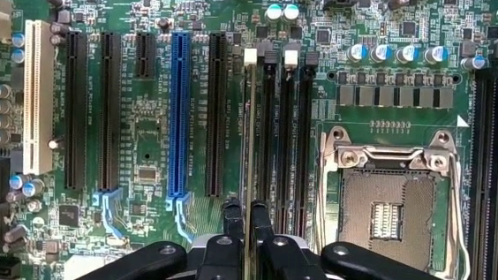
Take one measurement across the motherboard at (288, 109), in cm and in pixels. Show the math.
True span ≈ 26.3 cm
Edges: (11, 118), (474, 104)
Span in the image = √((474 - 11)² + (118 - 104)²) = 463 px
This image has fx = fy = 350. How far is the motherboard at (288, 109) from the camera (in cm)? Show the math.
Distance from the camera = focal length × true span / span in the image = 350 × 26.3 / 463 = 19.9 cm
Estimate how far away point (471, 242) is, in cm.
18.5
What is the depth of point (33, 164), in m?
0.192
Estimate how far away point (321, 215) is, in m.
0.190
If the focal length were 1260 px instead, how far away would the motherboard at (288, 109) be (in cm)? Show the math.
Distance from the camera = focal length × true span / span in the image = 1260 × 26.3 / 463 = 71.6 cm
